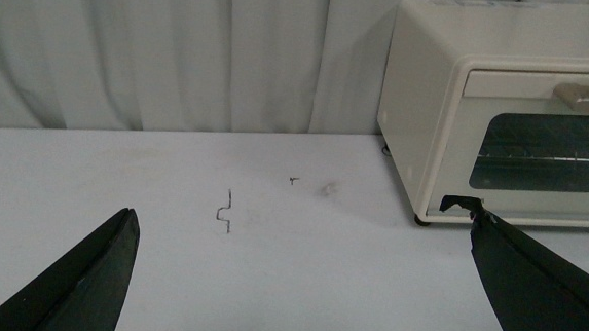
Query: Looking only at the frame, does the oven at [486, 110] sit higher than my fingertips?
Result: Yes.
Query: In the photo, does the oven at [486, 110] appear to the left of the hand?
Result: No.
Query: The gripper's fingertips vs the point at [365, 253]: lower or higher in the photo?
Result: Higher.
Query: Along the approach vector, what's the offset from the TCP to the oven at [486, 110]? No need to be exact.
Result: 24 cm.
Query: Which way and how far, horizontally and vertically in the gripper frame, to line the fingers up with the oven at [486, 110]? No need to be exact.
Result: Right 19 cm / down 10 cm.
